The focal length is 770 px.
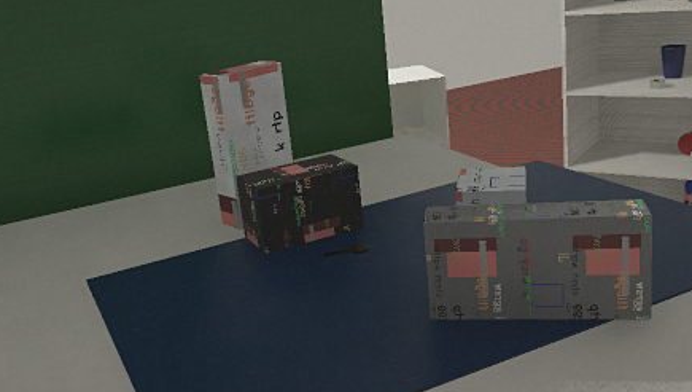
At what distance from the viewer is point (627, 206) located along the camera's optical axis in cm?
61.4

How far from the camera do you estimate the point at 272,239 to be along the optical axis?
0.82 meters

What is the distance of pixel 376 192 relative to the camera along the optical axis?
3.268 feet

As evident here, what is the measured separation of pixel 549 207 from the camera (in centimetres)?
62.8

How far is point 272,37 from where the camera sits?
1.20 meters

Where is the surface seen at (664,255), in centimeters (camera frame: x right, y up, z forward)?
(29.3, -5.5, 72.8)

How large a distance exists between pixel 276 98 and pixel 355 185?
15.4 centimetres

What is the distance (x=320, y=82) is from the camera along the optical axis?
1250 mm

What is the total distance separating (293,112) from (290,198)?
443 mm

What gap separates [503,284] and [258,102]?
1.300 feet

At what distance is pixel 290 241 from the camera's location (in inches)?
32.84

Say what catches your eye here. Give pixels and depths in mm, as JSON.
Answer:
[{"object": "box", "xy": [492, 187], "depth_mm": 868}]

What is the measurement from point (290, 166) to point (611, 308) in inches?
15.34

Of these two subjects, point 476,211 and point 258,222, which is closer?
point 476,211

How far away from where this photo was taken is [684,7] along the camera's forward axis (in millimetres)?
2056

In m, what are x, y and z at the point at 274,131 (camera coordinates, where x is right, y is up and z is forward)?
(-0.086, 0.078, 0.922)
